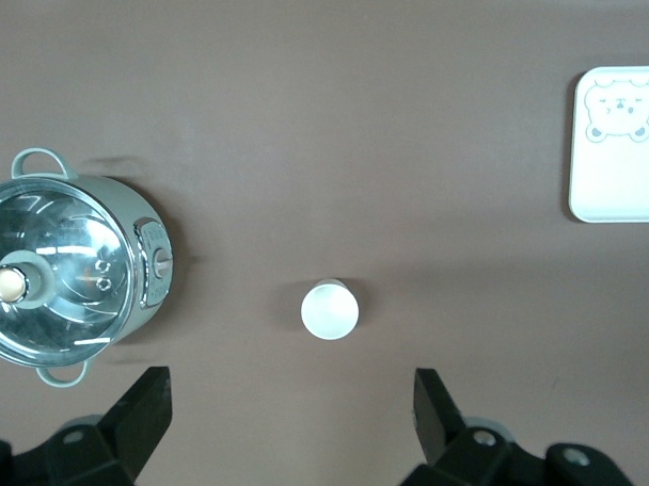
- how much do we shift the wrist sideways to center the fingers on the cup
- Right: 2.6 centimetres
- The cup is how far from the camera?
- About 54.8 centimetres
